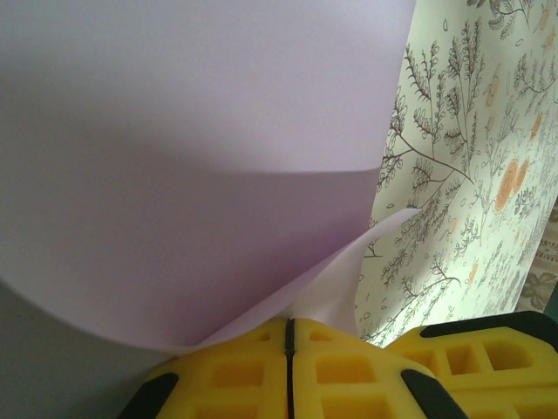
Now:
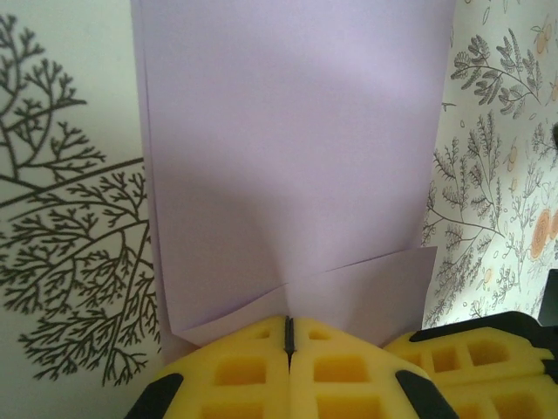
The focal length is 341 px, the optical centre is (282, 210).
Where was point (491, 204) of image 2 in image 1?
[465, 142]
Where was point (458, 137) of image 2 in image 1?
[438, 43]
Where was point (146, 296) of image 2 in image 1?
moved
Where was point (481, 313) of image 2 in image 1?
[442, 267]
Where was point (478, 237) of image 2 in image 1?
[447, 180]
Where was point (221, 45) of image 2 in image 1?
out of view
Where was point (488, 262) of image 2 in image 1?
[455, 210]
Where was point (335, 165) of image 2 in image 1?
[262, 34]
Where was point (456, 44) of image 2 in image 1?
out of view
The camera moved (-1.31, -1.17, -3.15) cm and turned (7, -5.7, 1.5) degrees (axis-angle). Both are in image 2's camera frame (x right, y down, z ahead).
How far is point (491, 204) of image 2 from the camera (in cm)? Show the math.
In image 1: (465, 142)
Lens distortion: small
Without the rotation = (465, 142) rotated by (-7, 5.7, -1.5) degrees = (506, 176)
Parallax in y = 176 - 204 = -28 px
Pixels from centre = 176 - 210 = -34 px
Depth = (focal length × move down - pixels from centre × move ahead) / parallax = (341 × (-1.17) - (-34) × (-3.15)) / (-28) = (-398.97 - 107.1) / (-28) = -506.07 / (-28) = 18.1 cm
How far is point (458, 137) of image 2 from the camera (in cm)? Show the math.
In image 1: (438, 43)
Lens distortion: small
Without the rotation = (438, 43) rotated by (-7, 5.7, -1.5) degrees = (468, 81)
Parallax in y = 81 - 137 = -56 px
Pixels from centre = 81 - 210 = -129 px
Depth = (focal length × move down - pixels from centre × move ahead) / parallax = (341 × (-1.17) - (-129) × (-3.15)) / (-56) = (-398.97 - 406.35) / (-56) = -805.32 / (-56) = 14.4 cm
